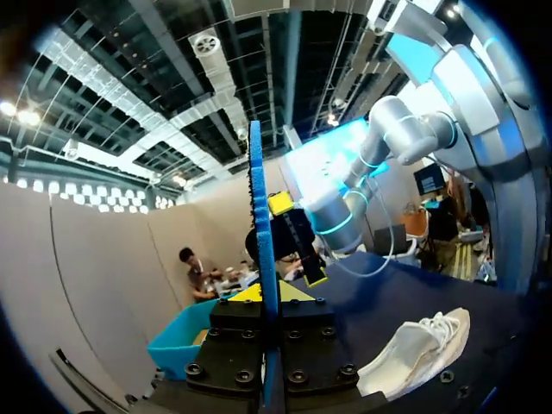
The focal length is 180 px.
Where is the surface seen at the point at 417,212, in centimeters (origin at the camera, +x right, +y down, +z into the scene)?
(145.4, 1.4, 143.4)

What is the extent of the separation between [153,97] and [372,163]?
187.34 inches

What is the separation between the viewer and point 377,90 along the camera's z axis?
439.7cm

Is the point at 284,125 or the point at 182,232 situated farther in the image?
the point at 284,125

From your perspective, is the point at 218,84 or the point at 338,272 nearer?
the point at 338,272

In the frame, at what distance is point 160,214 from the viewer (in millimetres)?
2242

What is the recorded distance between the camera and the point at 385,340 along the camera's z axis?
0.291 meters

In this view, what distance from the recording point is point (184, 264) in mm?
2300

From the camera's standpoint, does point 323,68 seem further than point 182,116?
Yes

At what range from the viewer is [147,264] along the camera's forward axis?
5.795 ft

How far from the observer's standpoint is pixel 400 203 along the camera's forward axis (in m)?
1.989

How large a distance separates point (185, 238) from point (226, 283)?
1.116m

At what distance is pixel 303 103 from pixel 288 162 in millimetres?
4601

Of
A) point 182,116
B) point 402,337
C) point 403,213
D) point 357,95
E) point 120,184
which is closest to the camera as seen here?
point 402,337

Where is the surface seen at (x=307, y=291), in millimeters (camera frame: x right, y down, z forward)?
(155, 379, 790)

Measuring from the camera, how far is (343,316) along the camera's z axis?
48.0 cm

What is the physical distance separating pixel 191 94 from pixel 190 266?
13.125 ft

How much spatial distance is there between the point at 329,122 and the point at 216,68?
4.716 metres

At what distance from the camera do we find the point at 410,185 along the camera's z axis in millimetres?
2029

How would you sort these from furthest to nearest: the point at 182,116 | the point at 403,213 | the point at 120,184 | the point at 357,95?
1. the point at 357,95
2. the point at 120,184
3. the point at 182,116
4. the point at 403,213

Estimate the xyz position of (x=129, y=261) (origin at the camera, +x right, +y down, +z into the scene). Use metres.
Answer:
(-1.609, 0.563, 1.502)

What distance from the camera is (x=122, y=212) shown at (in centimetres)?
162.2

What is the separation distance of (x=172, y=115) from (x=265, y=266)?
196.82 inches
